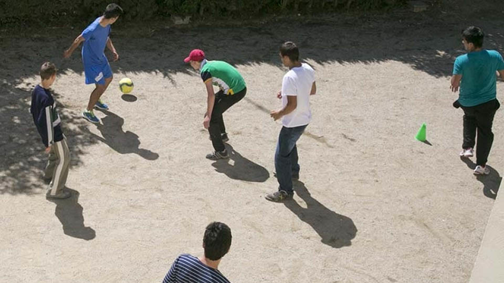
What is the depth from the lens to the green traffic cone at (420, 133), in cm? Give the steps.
Opposite edges: (423, 123), (423, 141)
True size across the view ~ 26.6 cm
Apparent size = 141 - 123 = 18 px
Focal length ~ 740 px
Distance from the camera = focal length * true size / apparent size = 740 * 26.6 / 18 = 1093.6 cm
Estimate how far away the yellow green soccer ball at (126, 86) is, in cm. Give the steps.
Opposite edges: (126, 77), (126, 93)
True size across the view ~ 24.1 cm
Apparent size = 93 - 77 = 16 px
Distance from the camera = focal length * true size / apparent size = 740 * 24.1 / 16 = 1114.6 cm
